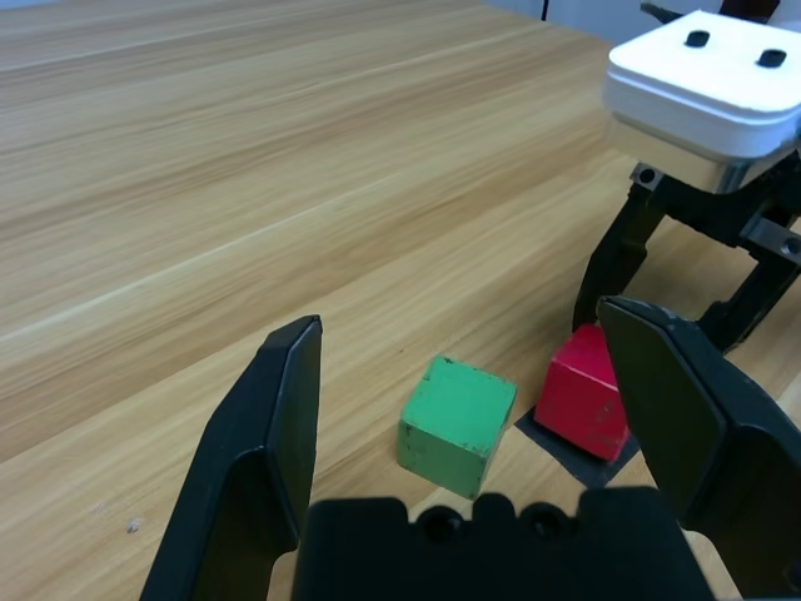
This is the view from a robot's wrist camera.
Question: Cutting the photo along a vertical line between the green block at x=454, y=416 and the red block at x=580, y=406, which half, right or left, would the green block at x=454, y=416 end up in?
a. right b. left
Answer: b

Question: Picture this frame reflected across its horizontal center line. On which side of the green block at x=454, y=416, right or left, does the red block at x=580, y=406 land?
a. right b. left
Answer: a

